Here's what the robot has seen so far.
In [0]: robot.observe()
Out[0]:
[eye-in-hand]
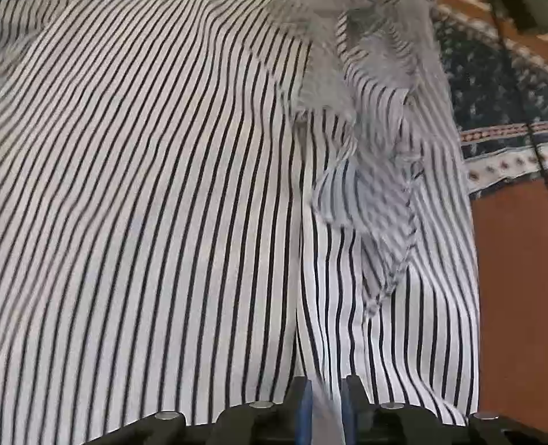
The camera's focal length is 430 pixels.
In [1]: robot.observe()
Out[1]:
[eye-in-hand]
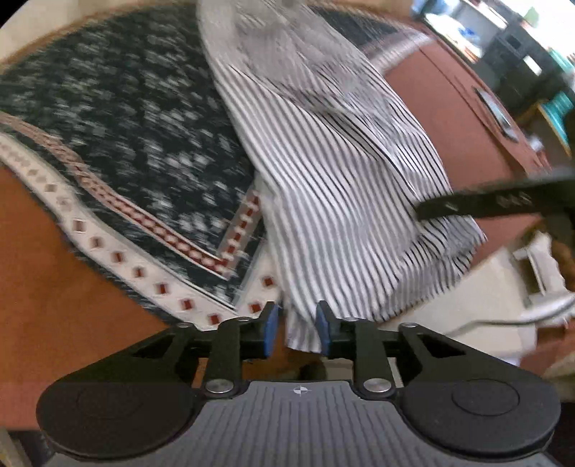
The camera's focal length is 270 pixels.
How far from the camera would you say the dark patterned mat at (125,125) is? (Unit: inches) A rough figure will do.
6

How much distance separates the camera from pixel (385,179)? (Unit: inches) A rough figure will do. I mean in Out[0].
9

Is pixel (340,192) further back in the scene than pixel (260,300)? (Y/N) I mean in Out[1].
Y.

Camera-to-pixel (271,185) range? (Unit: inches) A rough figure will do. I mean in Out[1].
7

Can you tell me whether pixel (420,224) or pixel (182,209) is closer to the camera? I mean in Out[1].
pixel (182,209)

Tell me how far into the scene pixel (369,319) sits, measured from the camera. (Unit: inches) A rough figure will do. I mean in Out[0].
7

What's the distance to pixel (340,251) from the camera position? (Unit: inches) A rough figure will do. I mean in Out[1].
7

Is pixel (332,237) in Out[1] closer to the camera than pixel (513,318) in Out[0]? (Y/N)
Y.

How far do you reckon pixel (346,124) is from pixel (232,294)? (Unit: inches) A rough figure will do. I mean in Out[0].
5

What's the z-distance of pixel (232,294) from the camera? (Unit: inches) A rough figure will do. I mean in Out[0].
7

